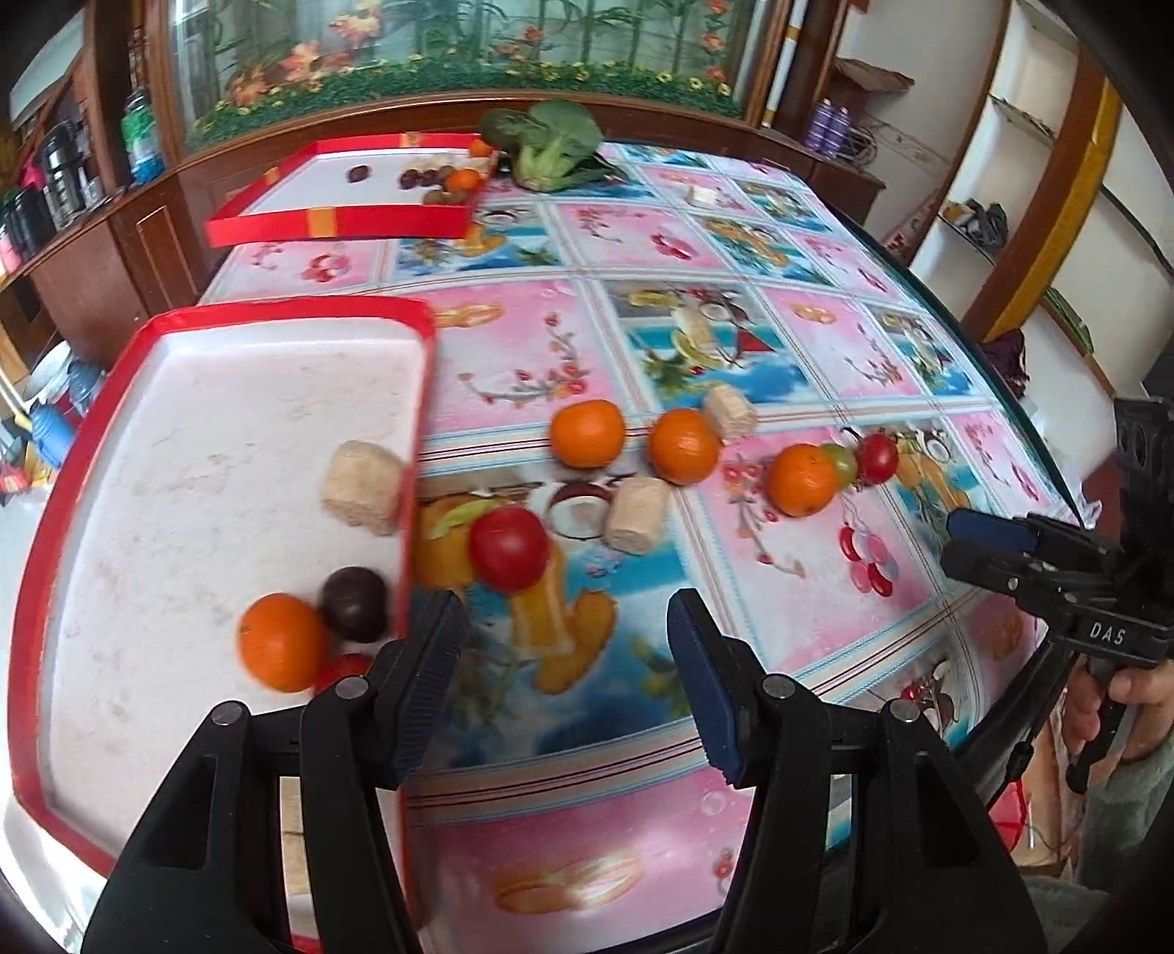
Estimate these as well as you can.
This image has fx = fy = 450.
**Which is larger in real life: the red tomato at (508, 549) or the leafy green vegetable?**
the leafy green vegetable

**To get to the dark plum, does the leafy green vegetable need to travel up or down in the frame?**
down

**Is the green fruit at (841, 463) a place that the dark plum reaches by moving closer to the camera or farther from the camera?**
farther

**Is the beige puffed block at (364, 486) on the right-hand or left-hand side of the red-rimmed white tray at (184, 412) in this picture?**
right

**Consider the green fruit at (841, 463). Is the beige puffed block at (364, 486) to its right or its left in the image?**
left

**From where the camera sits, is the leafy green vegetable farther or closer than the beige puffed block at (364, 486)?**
farther

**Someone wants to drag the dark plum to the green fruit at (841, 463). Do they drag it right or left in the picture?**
right

